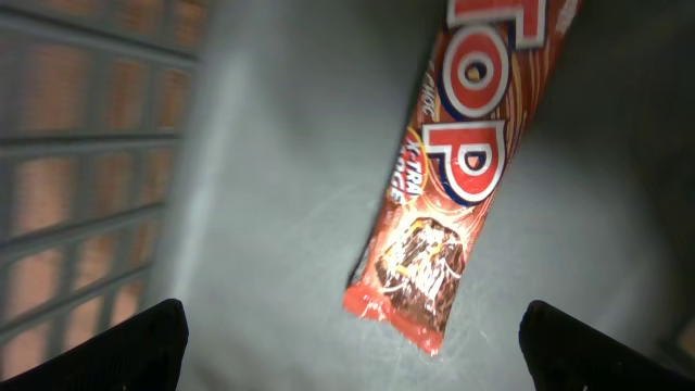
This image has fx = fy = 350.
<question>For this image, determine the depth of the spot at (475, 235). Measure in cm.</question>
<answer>14.9 centimeters</answer>
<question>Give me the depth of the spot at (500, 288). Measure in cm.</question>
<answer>16.3 centimeters</answer>
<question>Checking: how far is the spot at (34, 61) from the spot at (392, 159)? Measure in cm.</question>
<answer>12.4 centimeters</answer>
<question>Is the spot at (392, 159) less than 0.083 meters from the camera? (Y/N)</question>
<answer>N</answer>
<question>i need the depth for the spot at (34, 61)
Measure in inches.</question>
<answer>3.8 inches</answer>
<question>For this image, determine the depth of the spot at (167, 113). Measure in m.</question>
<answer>0.150 meters</answer>
